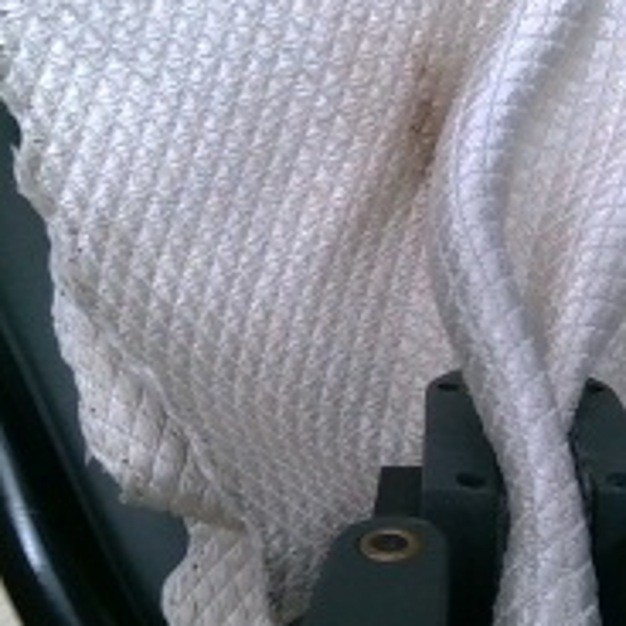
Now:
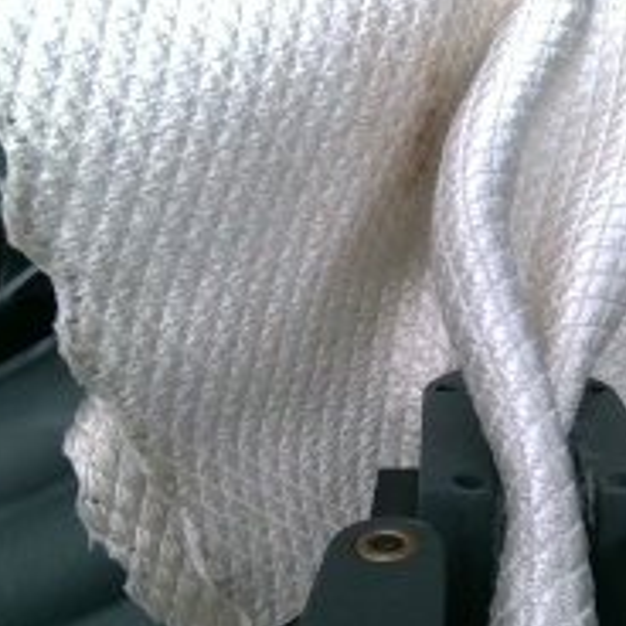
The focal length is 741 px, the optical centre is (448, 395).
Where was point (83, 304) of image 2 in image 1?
moved
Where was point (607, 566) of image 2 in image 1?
on the gripper
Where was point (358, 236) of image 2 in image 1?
moved
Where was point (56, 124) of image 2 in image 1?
moved
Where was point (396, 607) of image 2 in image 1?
on the gripper
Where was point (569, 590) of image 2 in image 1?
moved
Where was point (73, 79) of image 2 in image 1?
moved
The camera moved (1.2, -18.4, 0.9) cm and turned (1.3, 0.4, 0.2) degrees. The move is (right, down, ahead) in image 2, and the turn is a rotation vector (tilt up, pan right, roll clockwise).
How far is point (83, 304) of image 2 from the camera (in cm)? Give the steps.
Match in image 1: it moved, so can't triangulate
Depth by eye ≈ 9.9 cm
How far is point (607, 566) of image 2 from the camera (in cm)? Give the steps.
Match in image 1: it moves with the camera, so can't triangulate
Depth by eye ≈ 7.9 cm
